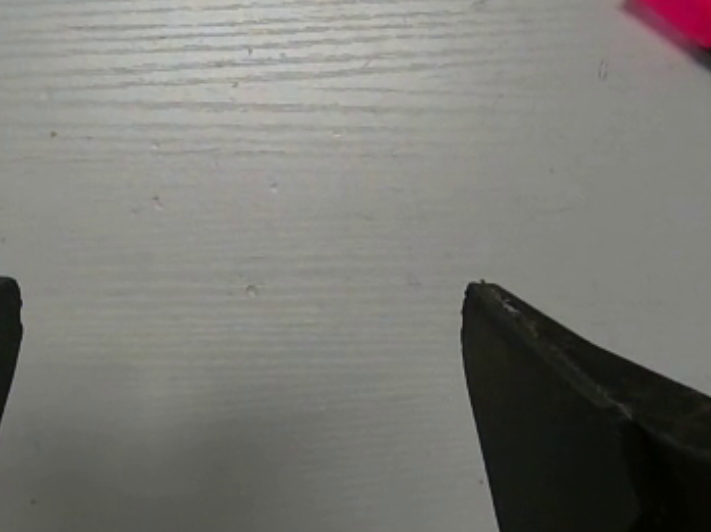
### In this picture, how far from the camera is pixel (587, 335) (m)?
0.29

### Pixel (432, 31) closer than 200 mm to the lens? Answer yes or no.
no

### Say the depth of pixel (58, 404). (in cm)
25

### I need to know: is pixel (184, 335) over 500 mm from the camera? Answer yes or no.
no

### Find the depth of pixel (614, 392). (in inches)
4

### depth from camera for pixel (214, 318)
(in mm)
260

